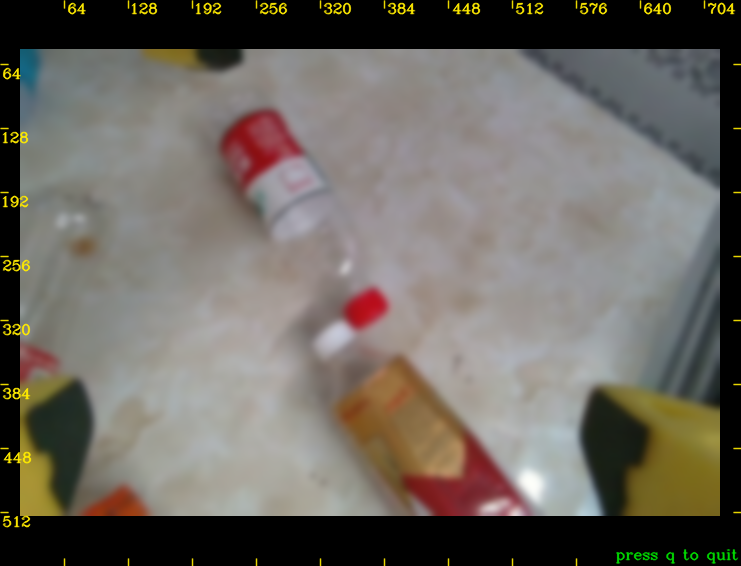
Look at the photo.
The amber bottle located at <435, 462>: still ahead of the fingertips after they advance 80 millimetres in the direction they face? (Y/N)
Y
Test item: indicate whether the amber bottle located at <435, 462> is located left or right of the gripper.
right
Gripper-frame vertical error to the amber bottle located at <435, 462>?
184 millimetres down
